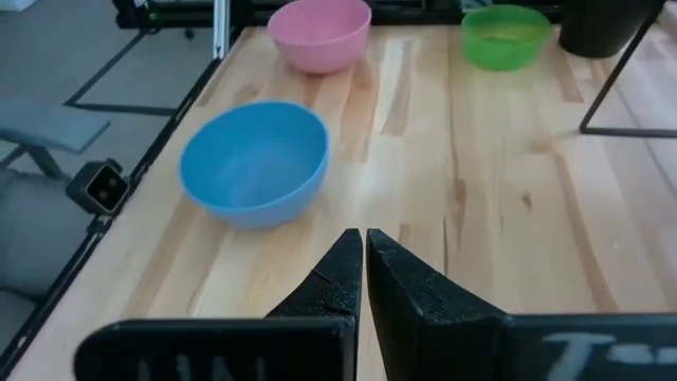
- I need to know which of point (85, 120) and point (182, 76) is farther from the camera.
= point (182, 76)
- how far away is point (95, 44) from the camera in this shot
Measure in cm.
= 263.6
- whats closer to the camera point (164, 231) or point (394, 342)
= point (394, 342)
